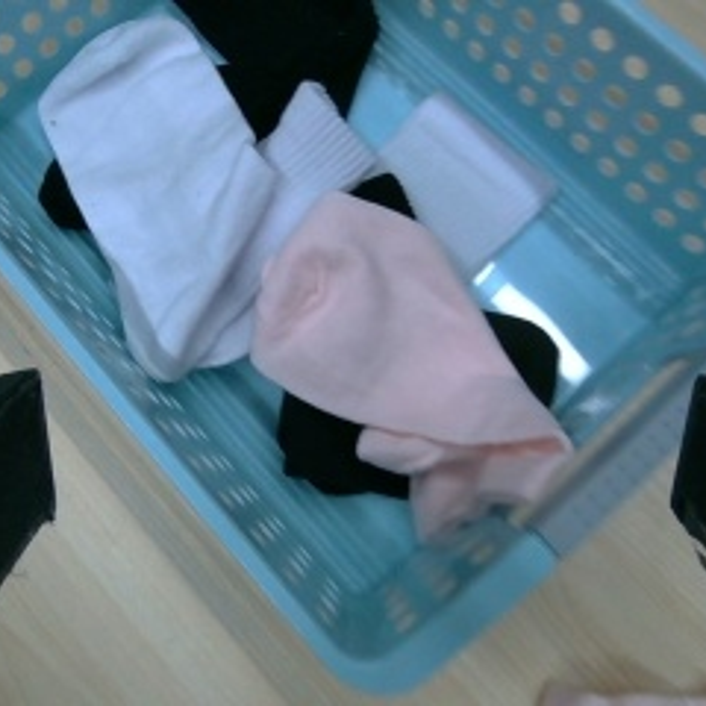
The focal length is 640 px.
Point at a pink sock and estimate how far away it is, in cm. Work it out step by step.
Position in the image: (375, 345)
Opposite edges: (288, 242), (536, 498)
Span in pixels = √((536 - 288)² + (498 - 242)²) = 356 px
Physical span ≈ 12.0 cm
Depth = focal length × physical span / span in pixels = 640 × 12.0 / 356 = 21.6 cm
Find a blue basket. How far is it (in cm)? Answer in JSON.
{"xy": [695, 242], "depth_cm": 24.7}
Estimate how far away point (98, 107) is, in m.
0.293
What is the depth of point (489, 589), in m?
0.173
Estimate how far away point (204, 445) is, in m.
0.231
